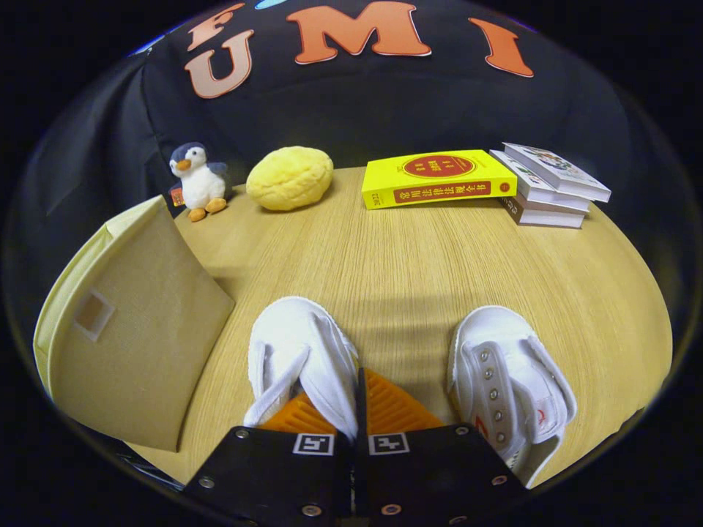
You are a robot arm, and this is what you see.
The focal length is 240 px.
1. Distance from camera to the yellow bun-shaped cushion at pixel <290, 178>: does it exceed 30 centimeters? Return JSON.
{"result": true}
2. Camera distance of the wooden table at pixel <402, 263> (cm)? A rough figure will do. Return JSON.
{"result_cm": 29}
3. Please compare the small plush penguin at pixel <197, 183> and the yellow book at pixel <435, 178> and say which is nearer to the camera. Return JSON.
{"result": "yellow book"}
